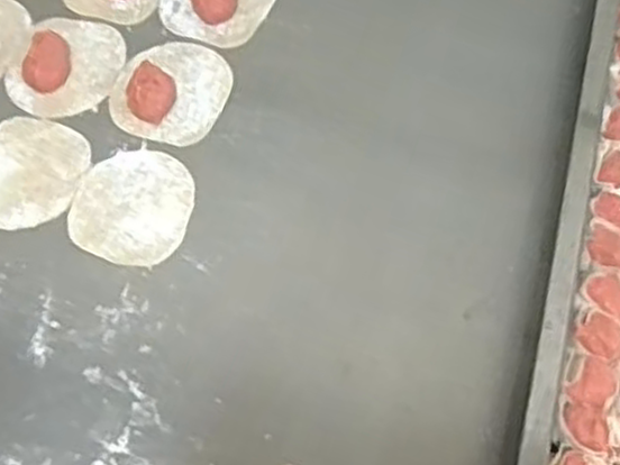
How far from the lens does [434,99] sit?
0.599 meters

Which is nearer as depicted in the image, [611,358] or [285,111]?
[611,358]

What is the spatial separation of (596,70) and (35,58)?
0.389m

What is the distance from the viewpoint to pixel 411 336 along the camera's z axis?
539 millimetres

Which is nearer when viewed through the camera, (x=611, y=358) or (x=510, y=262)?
(x=611, y=358)

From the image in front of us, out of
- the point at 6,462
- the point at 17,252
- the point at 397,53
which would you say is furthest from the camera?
the point at 397,53

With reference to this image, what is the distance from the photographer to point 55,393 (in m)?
0.515

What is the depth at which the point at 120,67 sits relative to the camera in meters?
0.608

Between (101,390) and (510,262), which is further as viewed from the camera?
(510,262)

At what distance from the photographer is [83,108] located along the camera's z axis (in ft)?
1.952

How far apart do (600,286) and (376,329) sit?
0.138 metres

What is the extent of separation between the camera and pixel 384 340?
53.6 centimetres

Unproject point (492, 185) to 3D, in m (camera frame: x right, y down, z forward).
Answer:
(0.125, -0.032, 0.587)

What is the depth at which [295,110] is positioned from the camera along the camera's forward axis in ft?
1.953

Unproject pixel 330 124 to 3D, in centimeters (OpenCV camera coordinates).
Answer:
(1.4, -7.5, 59.0)

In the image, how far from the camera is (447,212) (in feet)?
1.881

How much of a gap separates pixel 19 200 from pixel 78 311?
0.090m

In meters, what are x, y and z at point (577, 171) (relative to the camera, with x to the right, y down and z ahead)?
(0.167, -0.038, 0.537)

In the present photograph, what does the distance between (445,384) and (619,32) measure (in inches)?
10.97

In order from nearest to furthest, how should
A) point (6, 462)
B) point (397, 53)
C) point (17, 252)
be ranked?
point (6, 462) → point (17, 252) → point (397, 53)

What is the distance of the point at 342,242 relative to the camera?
21.95 inches

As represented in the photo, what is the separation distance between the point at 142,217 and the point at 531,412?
272 mm

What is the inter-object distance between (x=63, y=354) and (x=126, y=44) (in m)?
0.234
